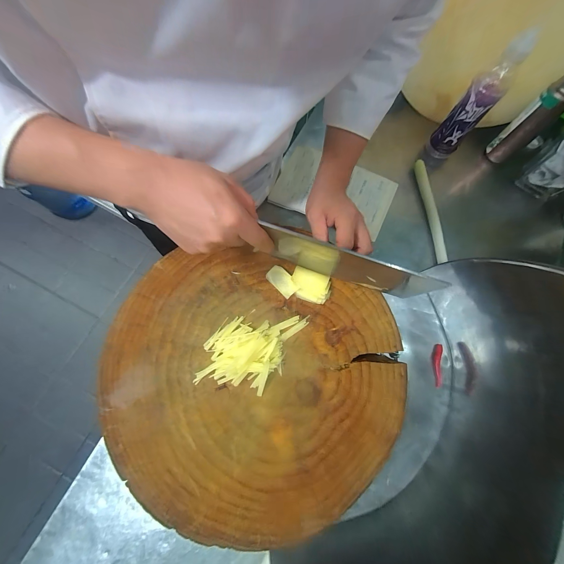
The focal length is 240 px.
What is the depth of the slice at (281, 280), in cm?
35.7
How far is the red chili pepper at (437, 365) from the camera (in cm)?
45.8
